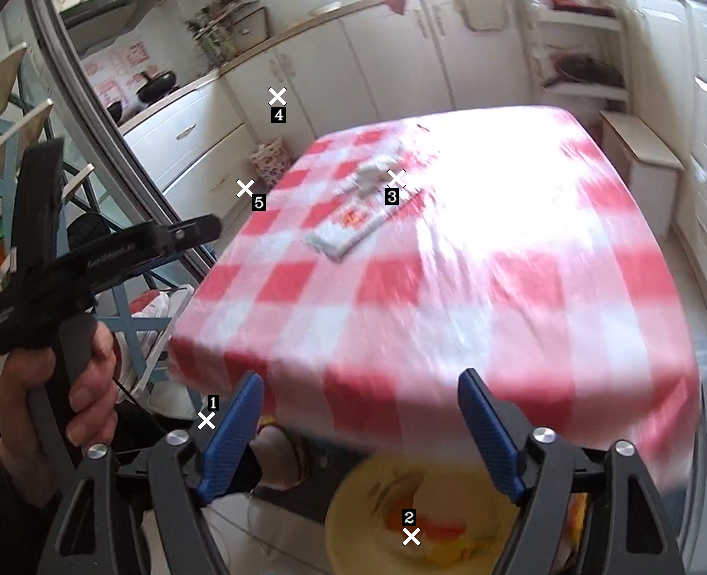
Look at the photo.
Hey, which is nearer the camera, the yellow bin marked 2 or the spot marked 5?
The yellow bin marked 2.
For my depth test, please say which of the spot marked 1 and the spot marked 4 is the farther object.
The spot marked 4.
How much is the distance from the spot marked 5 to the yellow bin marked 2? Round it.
166 cm.
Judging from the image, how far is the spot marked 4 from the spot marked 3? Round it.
136 cm.
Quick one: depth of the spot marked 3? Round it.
36 cm.
